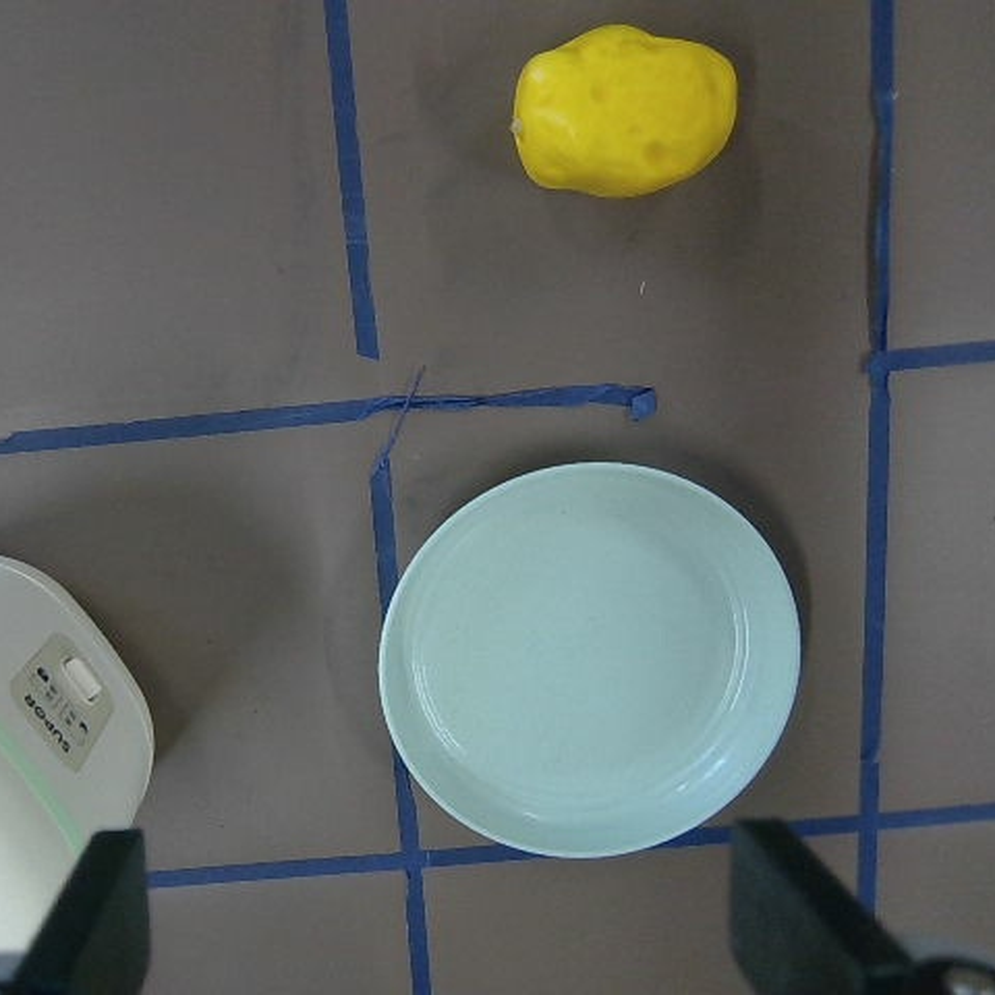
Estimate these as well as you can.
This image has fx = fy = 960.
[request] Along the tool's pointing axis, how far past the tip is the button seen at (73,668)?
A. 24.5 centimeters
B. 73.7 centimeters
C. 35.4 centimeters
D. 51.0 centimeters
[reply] A. 24.5 centimeters
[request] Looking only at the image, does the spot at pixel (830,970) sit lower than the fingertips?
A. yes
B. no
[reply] A. yes
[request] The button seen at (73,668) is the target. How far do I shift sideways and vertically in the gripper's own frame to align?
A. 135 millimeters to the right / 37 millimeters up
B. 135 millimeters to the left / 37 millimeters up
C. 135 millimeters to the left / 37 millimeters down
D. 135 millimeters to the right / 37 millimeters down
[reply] C. 135 millimeters to the left / 37 millimeters down
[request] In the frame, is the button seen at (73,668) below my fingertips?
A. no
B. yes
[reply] A. no
